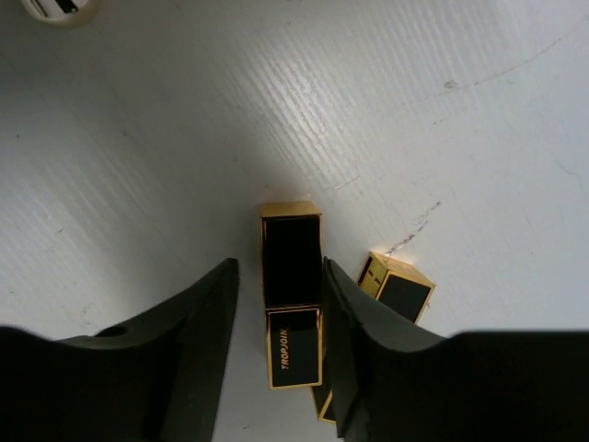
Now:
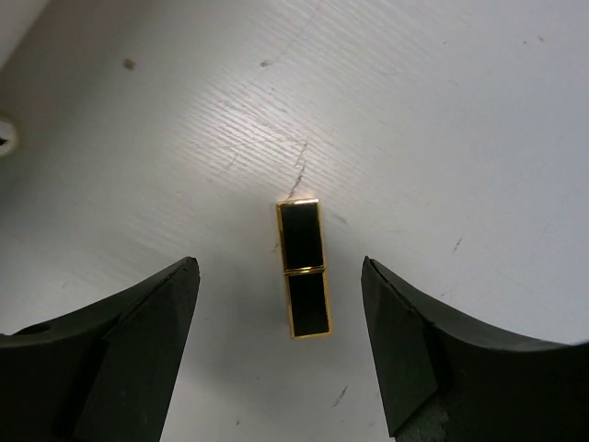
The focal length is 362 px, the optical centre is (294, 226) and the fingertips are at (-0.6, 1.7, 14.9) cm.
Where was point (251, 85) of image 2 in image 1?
[420, 103]
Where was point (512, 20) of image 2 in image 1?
out of view
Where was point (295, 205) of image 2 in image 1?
[408, 281]
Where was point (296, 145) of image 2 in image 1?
[428, 199]
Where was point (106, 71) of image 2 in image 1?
out of view
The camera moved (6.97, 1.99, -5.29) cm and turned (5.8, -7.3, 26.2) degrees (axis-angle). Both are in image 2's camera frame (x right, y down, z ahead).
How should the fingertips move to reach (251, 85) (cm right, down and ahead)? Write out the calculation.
In image 1: (420, 103)
Lens distortion: small
Corrected for the turn = (420, 103) rotated by (-5.8, 7.3, -26.2) degrees = (406, 84)
Shift in x = 406 - 251 = 155 px
Pixels from centre = 406 - 294 = 112 px
Depth = (focal length * move right - pixels from centre * move ahead) / shift = (362 * 6.97 - 112 * (-5.29)) / 155 = (2523.14 - (-592.48)) / 155 = 3115.62 / 155 = 20.1 cm
Right of the camera = (x - centre x) * depth / focal length = (251 - 294) * 20.1 / 362 = -2.4 cm
Down from the camera = (y - centre y) * depth / focal length = (85 - 226) * 20.1 / 362 = -7.8 cm
Offset = (right, down, depth) - fingertips = (-2.4, -7.8, 20.1) - (-0.6, 1.7, 14.9) = (-1.8, -9.5, 5.2) cm
Would the fingertips close on that exact spot? no
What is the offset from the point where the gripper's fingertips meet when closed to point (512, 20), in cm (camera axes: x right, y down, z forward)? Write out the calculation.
In image 1: out of view, so can't triangulate
Depth by eye: about 20.8 cm
Right of the camera: about 12.7 cm
Down from the camera: about -12.0 cm
Offset = (right, down, depth) - fingertips = (12.7, -12.0, 20.8) - (-0.6, 1.7, 14.9) = (13.3, -13.7, 5.9) cm
Would the fingertips close on that exact spot? no
